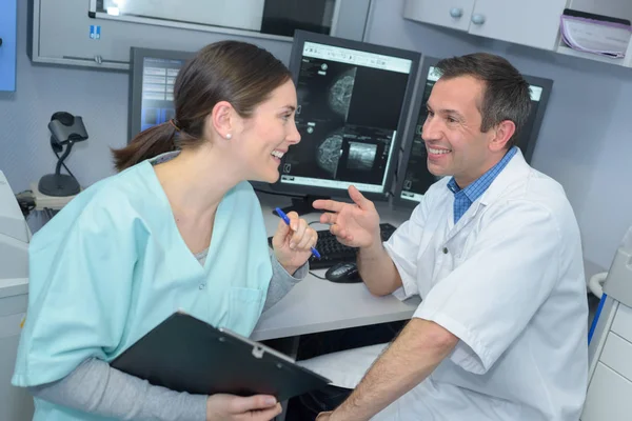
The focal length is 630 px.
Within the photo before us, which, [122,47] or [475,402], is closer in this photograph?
[475,402]

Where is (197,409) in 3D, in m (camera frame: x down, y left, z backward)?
(0.36, 0.21, -1.14)

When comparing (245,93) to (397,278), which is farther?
(397,278)

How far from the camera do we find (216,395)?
3.87 feet

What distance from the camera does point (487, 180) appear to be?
149cm

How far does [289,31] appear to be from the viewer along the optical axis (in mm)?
1975

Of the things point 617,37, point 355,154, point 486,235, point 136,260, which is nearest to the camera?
point 136,260

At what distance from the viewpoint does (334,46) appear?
5.93 ft

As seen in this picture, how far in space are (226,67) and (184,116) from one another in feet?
0.43

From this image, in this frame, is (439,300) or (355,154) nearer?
(439,300)

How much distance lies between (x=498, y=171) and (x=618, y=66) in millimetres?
830

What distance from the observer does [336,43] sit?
1.80 m

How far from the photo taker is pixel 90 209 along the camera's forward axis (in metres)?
1.04

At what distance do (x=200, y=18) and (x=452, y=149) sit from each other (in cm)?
84

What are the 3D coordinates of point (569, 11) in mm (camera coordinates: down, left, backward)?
(-504, -640, -1599)

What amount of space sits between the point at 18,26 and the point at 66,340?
3.31 ft

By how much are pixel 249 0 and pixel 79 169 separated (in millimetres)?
715

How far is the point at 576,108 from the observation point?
7.06 feet

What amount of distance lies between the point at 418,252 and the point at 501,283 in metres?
0.46

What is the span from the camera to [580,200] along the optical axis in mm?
2141

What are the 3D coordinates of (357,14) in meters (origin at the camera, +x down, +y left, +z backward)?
(-0.67, -0.14, -2.15)

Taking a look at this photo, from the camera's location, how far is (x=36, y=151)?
1.80 m

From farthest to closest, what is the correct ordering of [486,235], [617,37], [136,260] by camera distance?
1. [617,37]
2. [486,235]
3. [136,260]
